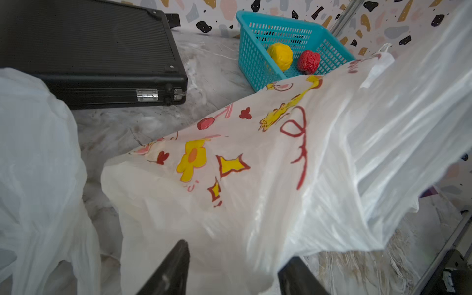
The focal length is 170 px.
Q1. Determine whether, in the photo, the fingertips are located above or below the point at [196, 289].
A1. above

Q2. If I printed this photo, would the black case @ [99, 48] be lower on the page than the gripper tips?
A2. no

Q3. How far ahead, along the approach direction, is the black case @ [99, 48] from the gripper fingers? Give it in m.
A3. 0.23 m

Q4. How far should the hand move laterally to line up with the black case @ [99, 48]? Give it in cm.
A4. 20 cm to the left

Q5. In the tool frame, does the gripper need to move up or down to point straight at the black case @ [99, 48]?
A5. up

